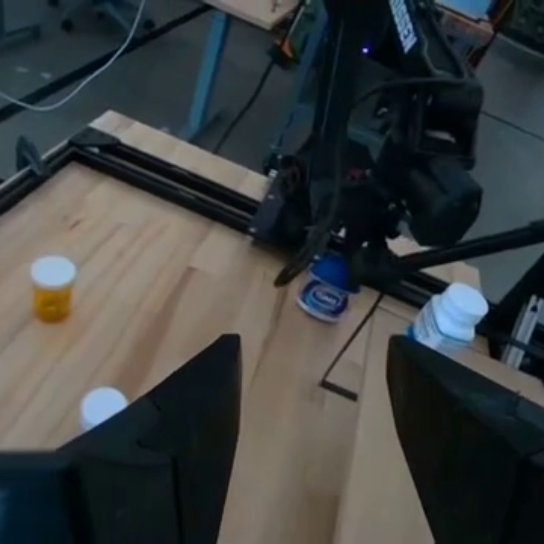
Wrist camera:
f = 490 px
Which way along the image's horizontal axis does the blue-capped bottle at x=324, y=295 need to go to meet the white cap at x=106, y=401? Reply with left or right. left
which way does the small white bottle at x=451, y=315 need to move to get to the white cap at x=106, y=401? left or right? left
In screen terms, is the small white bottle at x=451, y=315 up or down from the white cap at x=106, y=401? up
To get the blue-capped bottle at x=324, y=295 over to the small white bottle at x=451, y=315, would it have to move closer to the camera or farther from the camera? closer
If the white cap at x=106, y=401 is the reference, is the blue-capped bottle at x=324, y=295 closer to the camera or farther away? farther
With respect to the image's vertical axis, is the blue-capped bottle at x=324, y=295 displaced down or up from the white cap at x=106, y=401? up
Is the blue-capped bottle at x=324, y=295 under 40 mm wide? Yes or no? no
